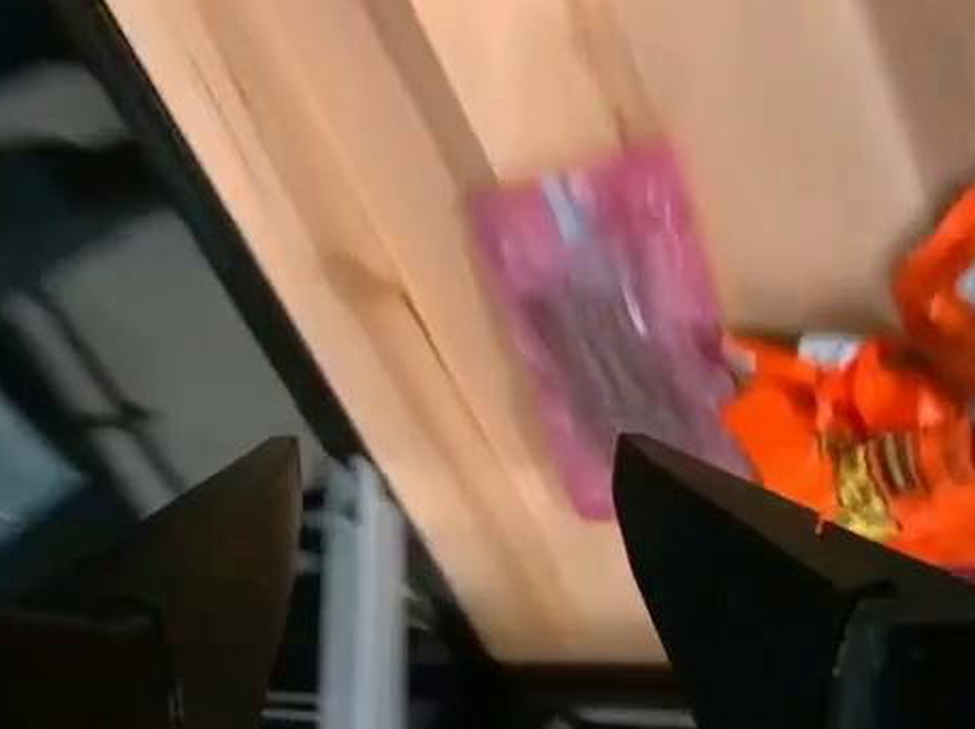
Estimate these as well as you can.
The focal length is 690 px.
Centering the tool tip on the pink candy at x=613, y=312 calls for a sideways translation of 5 cm right.
